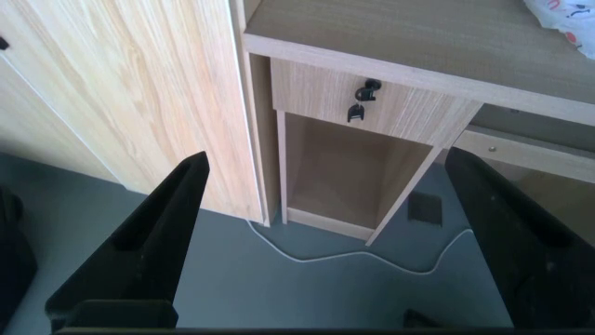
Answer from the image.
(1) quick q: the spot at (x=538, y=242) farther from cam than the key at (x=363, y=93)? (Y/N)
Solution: N
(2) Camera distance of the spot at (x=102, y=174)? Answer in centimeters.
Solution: Close to 95.7cm.
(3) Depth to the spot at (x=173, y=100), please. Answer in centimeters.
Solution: Looks like 51.0cm.
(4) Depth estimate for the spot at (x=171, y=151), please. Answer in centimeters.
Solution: About 66.1cm.
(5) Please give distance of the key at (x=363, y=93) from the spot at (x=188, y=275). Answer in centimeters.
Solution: I get 80.5cm.
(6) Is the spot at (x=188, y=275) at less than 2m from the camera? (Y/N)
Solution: Y
